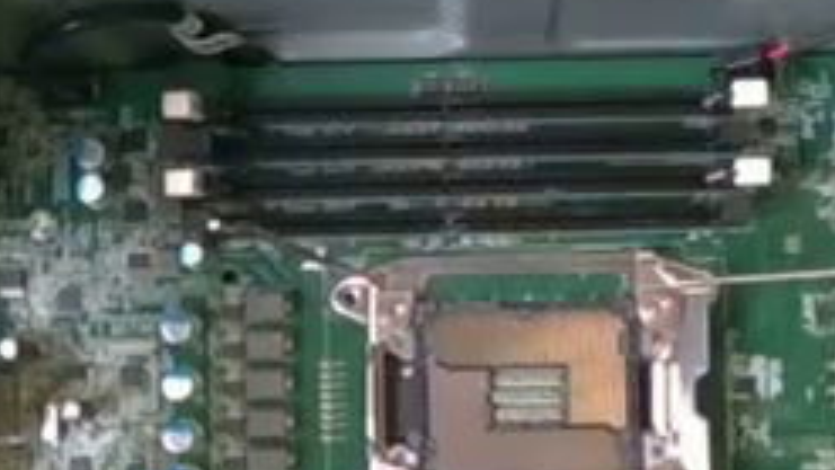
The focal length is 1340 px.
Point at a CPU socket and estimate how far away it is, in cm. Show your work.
Location: (535, 417)
Edges: (366, 398), (698, 398)
Span in the image = 698 − 366 = 332 px
Actual span ≈ 8.7 cm
Depth = focal length × actual span ÷ span in the image = 1340 × 8.7 ÷ 332 = 35.1 cm
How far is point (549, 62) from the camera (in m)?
0.359
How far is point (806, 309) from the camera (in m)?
0.359
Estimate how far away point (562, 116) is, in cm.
35.9
